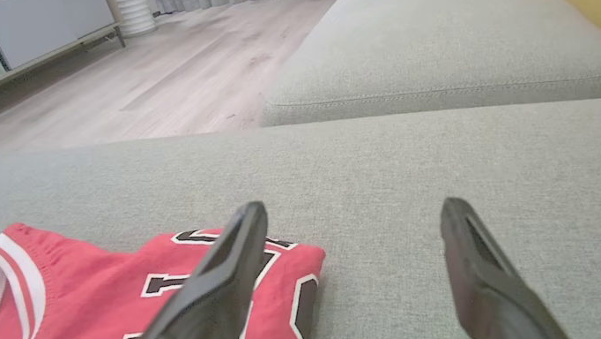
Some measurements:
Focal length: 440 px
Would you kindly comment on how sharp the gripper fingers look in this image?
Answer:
The gripper fingers look blurry and out of focus.
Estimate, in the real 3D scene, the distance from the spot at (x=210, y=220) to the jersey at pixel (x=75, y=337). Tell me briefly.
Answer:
Around 12.2cm, point to point.
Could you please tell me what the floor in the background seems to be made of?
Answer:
It seems to be made of wood or wood-look planks.
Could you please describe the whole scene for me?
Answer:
Two dark gripper fingers reach in from the bottom of the view over a grey upholstered surface that looks like a sofa. A red garment with black and white markings lies at the lower left. Beyond the seat, there is a pale floor with part of a piece of furniture on legs at the upper left.
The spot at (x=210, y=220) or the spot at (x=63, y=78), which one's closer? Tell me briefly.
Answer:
The spot at (x=210, y=220) is in front.
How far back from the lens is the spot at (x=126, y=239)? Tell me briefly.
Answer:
Approximately 32.7cm.
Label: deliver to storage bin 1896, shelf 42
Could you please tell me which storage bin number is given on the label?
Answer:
Bin 1896
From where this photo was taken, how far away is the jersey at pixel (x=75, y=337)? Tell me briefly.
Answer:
That's 21.4cm.
